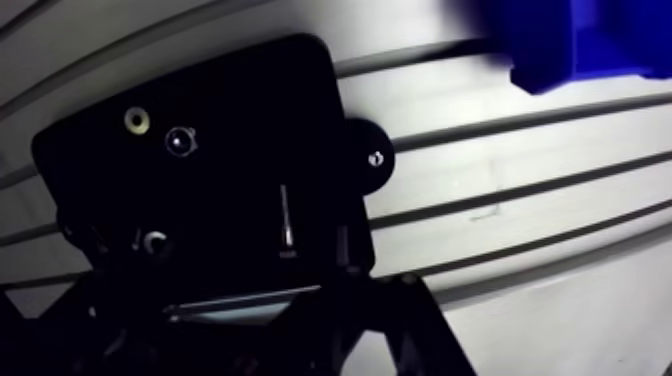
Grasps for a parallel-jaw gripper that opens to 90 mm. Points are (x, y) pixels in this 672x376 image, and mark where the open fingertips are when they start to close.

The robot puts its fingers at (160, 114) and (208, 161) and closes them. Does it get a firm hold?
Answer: Yes

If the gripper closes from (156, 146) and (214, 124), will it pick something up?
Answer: Yes

